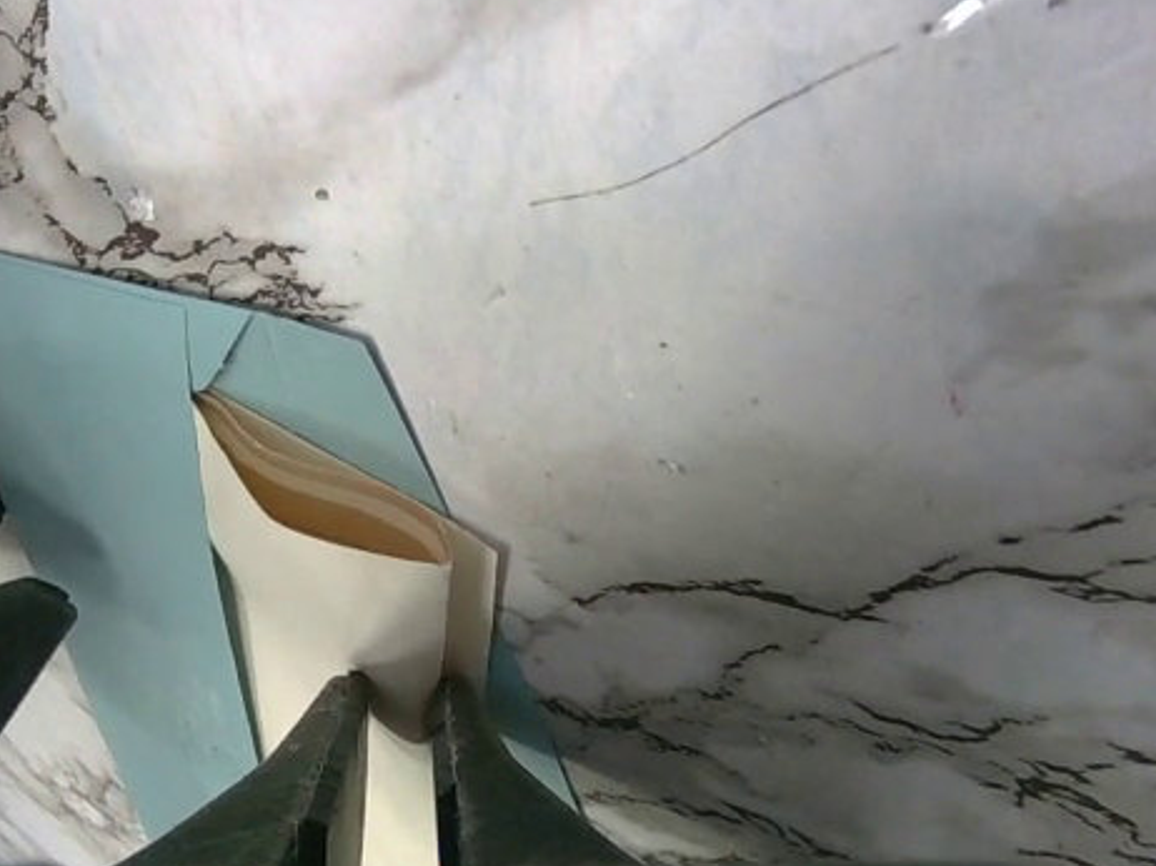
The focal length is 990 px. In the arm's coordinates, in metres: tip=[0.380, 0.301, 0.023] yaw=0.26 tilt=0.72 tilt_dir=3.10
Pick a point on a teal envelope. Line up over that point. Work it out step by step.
Teal envelope: pixel (78, 371)
Going straight down, the gripper lands at: (419, 686)
Error right in the image ~ -0.077 m
Error up in the image ~ 0.029 m
Image right, in the arm's axes = (cos(yaw), sin(yaw)) = (cos(0.26), sin(0.26)) = (0.966, 0.257)
Image up, in the arm's axes = (-sin(yaw), cos(yaw)) = (-0.257, 0.966)
Move = error right * image right + error up * image up = -0.077 * (0.966, 0.257) + 0.029 * (-0.257, 0.966) = (-0.082, 0.008) m
Target = tip + move = (0.380, 0.301) + (-0.082, 0.008) = (0.298, 0.309) m
Length of the move = sqrt((-0.082)**2 + 0.008**2) = 0.082 m
Already lined up (within 0.02 m)? 0.082 >= 0.02, so no
